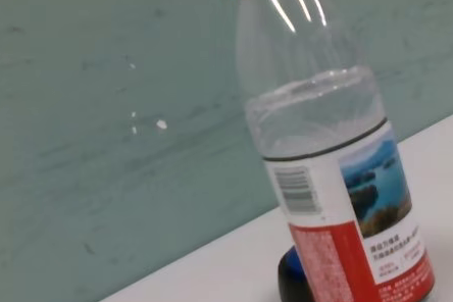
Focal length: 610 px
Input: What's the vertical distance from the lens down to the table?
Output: 20.3 centimetres
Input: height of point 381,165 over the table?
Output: 11.1 centimetres
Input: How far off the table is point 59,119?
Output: 16.2 centimetres
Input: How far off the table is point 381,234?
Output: 8.0 centimetres
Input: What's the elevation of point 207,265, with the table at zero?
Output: 0.0 centimetres
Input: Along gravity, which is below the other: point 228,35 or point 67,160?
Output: point 67,160
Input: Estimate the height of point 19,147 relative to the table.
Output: 15.3 centimetres
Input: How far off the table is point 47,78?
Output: 19.7 centimetres
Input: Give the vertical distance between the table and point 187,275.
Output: 0.0 centimetres
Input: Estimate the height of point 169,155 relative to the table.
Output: 9.5 centimetres
